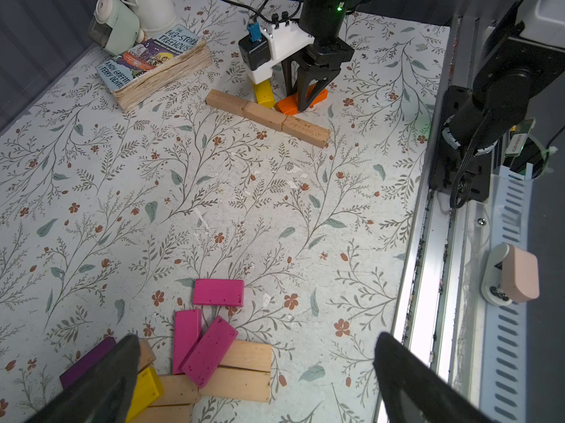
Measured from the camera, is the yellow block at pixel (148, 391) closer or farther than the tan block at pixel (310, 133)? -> closer
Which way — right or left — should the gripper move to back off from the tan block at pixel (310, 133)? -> left
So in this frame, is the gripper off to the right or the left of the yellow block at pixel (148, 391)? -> right
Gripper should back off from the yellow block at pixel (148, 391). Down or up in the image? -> up
